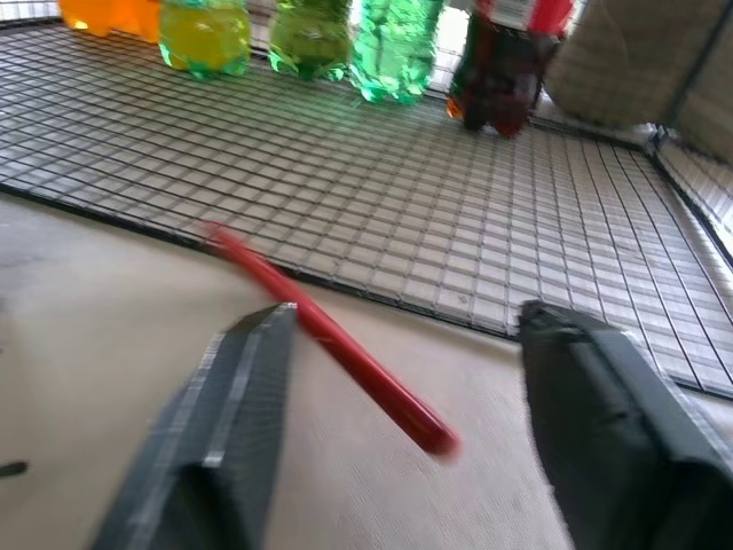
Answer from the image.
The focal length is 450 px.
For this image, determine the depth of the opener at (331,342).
roughly 13.4 cm
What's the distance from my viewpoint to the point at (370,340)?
roughly 14.6 cm
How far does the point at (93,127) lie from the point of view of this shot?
roughly 22.9 cm
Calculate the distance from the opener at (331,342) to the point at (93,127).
roughly 18.6 cm
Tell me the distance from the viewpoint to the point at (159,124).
roughly 24.3 cm
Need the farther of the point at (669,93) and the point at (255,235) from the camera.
the point at (669,93)
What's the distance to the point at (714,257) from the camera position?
roughly 23.0 cm
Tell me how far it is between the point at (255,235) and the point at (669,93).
roughly 31.9 cm
